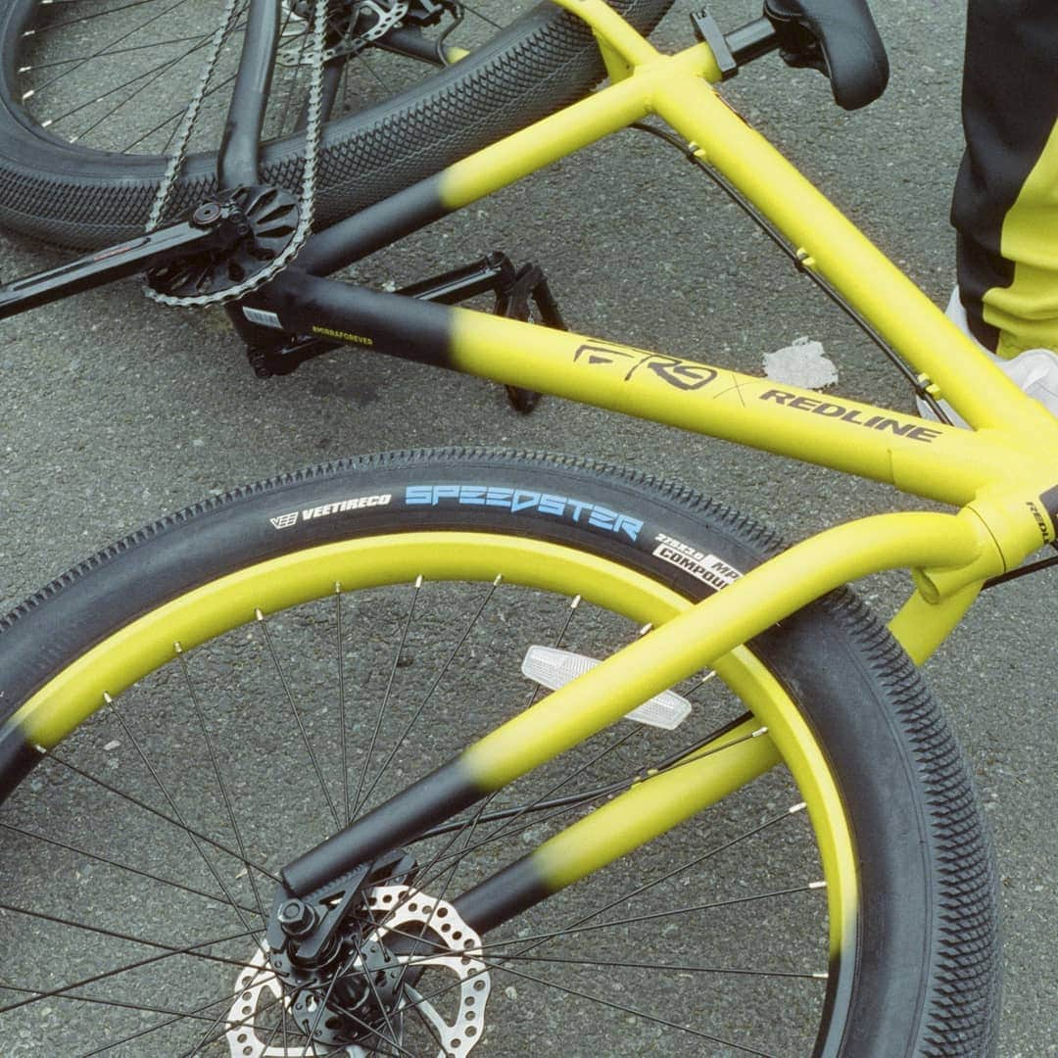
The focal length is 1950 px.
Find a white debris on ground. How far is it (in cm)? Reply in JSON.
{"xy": [801, 365], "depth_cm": 179.5}
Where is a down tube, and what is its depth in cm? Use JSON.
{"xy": [651, 388], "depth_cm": 137.3}
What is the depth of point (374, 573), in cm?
133.5
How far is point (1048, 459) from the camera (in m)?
1.28
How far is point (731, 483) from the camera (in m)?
1.72
